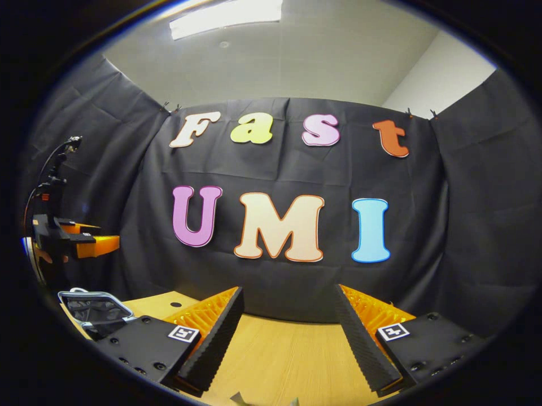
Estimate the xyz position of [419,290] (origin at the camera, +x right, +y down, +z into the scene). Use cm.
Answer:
(69.2, 47.5, 54.3)

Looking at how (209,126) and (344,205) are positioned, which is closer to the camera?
(344,205)

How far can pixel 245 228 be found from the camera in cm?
71.8

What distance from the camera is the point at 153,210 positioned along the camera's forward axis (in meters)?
0.805

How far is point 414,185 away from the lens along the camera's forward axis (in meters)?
0.661

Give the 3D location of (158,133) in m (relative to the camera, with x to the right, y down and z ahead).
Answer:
(-0.795, -0.540, 0.988)

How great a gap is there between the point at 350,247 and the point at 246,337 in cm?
57.3

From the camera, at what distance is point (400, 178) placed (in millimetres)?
689

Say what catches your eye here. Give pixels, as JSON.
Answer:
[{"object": "desk", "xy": [290, 352]}]

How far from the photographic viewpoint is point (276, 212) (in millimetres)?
723

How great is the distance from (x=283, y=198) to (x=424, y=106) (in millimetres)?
1581

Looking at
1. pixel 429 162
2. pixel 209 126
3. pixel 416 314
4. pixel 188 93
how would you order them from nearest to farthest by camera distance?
pixel 416 314 → pixel 429 162 → pixel 209 126 → pixel 188 93

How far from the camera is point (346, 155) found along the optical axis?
0.763 m

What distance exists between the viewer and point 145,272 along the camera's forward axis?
748 mm

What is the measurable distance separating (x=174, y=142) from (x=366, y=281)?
1290mm

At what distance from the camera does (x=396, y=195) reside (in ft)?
2.194

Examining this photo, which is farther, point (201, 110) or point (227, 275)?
point (201, 110)

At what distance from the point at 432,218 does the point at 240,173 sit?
0.949 metres
